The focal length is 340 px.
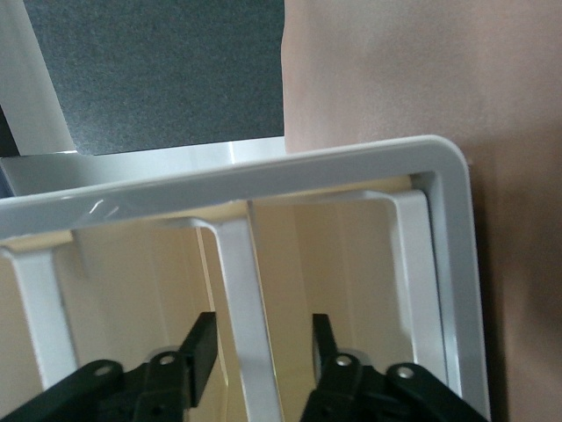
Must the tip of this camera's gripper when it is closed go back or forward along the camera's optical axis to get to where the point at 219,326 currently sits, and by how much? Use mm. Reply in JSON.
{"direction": "forward", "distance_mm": 67}

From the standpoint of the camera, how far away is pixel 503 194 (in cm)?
11.7

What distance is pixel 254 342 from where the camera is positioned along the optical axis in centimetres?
12.3

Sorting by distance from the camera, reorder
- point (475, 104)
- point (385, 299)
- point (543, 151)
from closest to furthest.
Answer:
point (543, 151) → point (475, 104) → point (385, 299)

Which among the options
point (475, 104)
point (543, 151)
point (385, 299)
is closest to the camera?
point (543, 151)

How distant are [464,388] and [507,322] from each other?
3.1cm

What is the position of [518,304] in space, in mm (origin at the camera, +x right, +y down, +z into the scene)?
(81, 31, 116)

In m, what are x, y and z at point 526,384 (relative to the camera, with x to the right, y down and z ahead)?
(0.084, 0.059, 0.117)

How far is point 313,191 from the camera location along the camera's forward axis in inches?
4.71

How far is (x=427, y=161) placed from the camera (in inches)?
4.73

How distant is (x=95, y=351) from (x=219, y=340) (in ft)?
0.48

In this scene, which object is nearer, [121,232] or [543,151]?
[543,151]

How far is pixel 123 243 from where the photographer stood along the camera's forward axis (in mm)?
158

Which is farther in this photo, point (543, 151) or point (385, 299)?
point (385, 299)

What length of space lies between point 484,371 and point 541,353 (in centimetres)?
2.6

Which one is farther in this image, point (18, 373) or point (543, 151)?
point (18, 373)

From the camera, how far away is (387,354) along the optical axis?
0.16 meters

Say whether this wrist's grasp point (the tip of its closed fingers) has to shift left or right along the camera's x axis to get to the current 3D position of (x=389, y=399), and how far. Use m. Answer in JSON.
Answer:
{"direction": "right", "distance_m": 0.043}

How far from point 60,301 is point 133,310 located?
0.05 metres

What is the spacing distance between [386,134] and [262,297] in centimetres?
12.7

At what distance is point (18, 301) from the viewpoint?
15.9 centimetres

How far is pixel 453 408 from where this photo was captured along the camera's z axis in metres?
0.09

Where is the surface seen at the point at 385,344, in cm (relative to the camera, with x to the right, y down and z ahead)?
(4.9, 6.2, 16.4)

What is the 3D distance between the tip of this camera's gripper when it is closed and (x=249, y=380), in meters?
0.04

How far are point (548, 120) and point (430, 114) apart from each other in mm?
60

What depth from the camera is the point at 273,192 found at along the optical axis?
0.372 ft

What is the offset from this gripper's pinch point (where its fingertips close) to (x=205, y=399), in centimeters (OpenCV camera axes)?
(-5.6, 9.4, 12.2)
